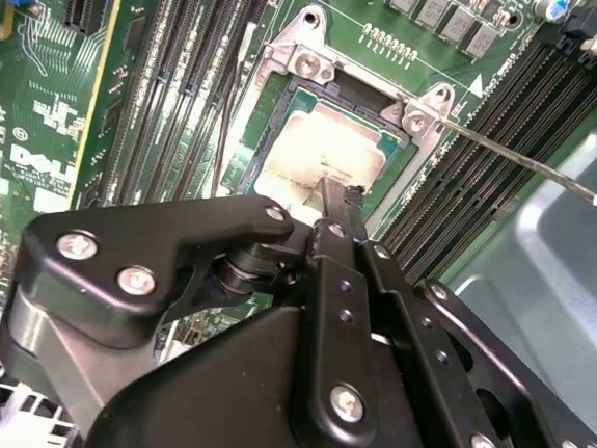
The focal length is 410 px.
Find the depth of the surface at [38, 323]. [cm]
Approx. 7 centimetres
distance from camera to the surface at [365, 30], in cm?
Approx. 14 centimetres
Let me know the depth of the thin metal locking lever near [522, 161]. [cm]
Approx. 11 centimetres
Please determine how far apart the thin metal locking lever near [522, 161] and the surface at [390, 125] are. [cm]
Approx. 6 centimetres
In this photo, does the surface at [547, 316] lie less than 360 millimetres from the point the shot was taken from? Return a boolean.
True
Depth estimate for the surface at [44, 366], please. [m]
Approx. 0.07 metres
